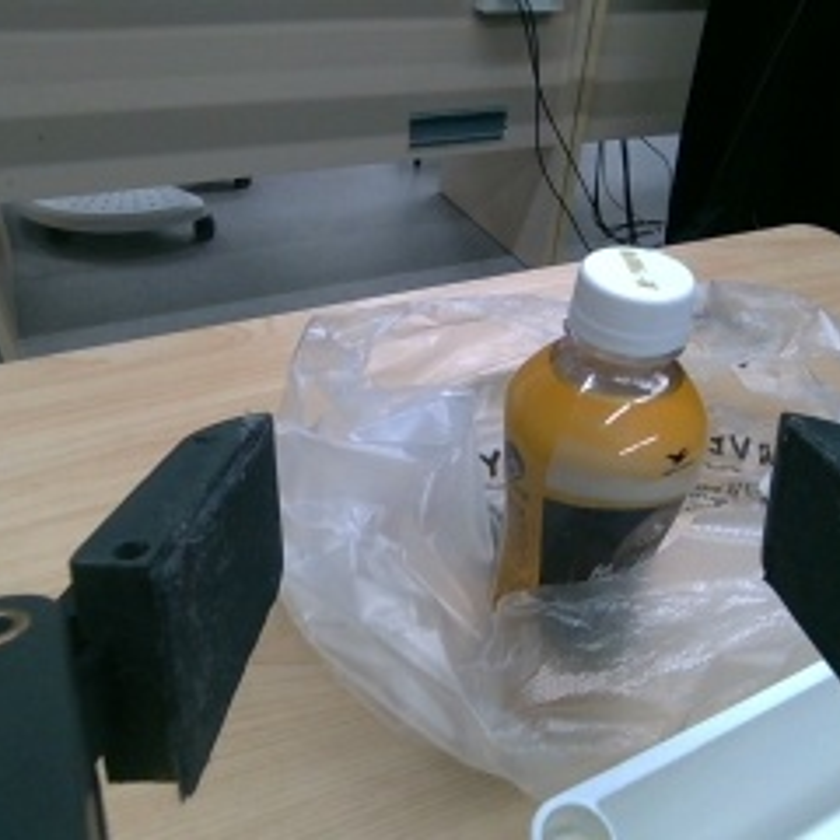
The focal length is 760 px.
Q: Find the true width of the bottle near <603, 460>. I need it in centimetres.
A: From the image, the width of the bottle near <603, 460> is estimated at 5.5 centimetres.
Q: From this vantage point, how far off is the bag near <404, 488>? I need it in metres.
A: The estimated depth of the bag near <404, 488> from the camera is 0.245 metres.
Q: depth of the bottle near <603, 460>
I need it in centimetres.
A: The range from the camera to the bottle near <603, 460> is 19.7 centimetres.
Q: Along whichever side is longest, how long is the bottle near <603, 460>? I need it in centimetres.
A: Measured end to end, the bottle near <603, 460> is approximately 8.9 centimetres.
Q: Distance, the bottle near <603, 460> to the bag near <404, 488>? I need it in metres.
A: The straight-line distance between the bottle near <603, 460> and the bag near <404, 488> is 0.074 metres.
